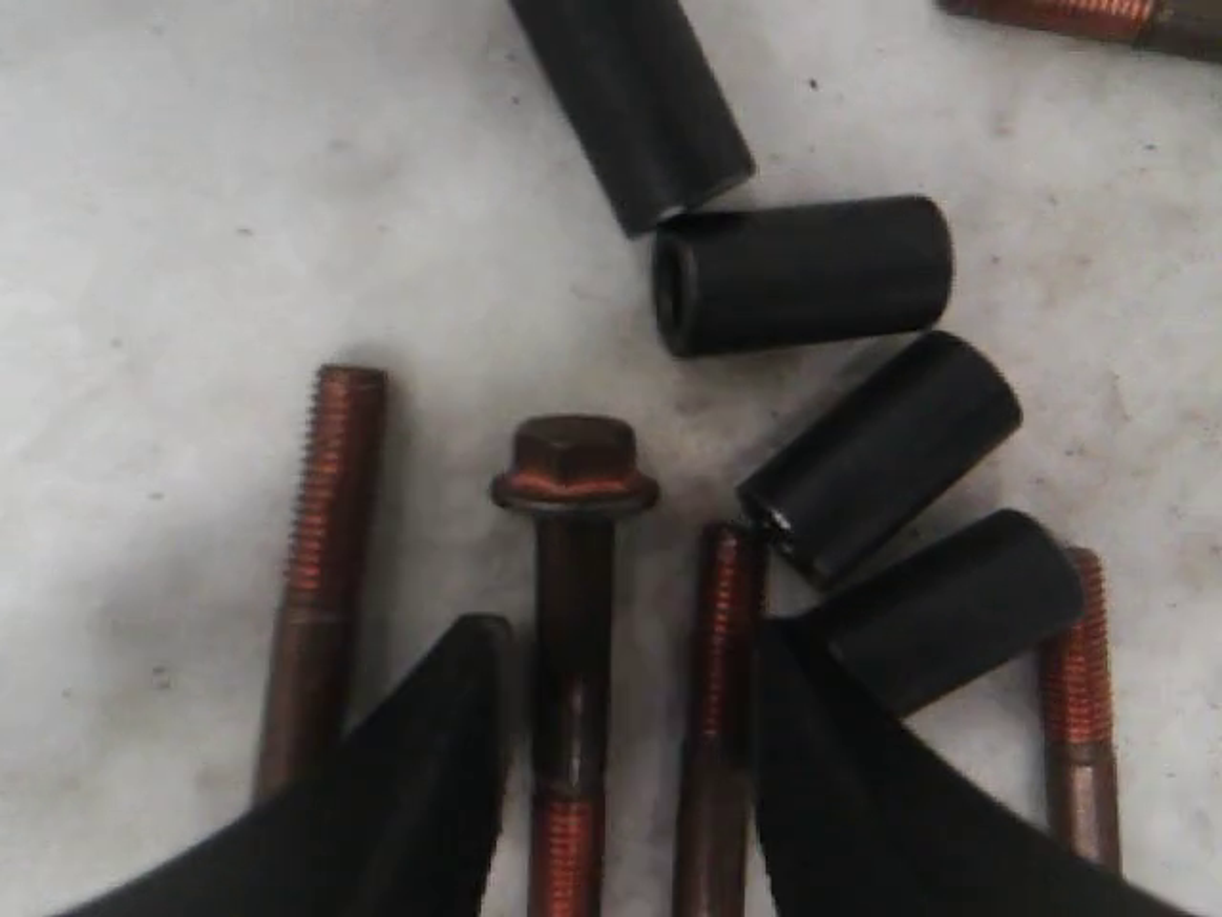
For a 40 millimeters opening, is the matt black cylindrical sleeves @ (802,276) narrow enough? yes
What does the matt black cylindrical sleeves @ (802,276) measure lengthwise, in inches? 1.3 inches
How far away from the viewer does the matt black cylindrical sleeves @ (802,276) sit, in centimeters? 10.1 centimeters
